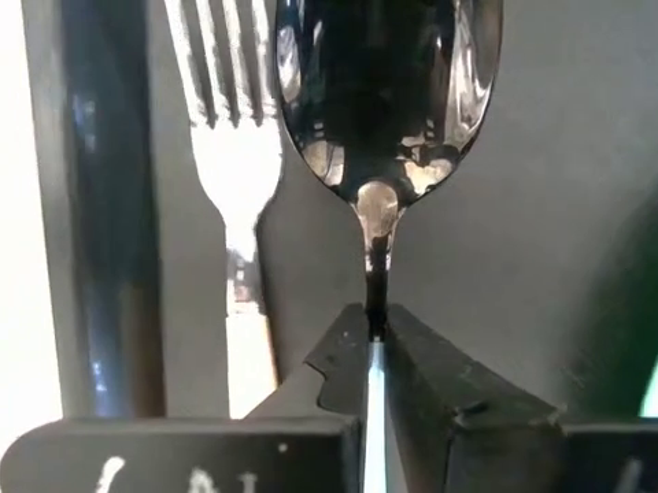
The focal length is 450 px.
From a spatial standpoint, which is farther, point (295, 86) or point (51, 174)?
point (51, 174)

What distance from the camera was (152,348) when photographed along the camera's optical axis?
0.463ft

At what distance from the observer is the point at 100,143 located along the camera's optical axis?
127 mm

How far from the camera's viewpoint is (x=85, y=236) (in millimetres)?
133

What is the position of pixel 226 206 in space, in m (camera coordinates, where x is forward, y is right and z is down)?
(0.131, -0.030, -0.012)

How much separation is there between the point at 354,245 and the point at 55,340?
0.100 m

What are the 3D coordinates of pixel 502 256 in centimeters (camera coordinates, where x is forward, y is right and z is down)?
(13.4, 5.2, 0.3)

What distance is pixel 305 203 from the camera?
132 mm

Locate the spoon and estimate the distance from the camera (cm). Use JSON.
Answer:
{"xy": [384, 102], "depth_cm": 9.1}

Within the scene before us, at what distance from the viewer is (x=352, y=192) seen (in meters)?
0.097

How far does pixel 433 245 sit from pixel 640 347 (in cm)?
7.4

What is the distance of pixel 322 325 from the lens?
0.455 feet

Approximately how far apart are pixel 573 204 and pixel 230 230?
10.2 cm

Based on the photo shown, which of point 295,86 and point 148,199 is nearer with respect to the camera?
point 295,86

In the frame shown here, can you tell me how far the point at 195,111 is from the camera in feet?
0.413

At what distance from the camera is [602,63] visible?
4.82 inches
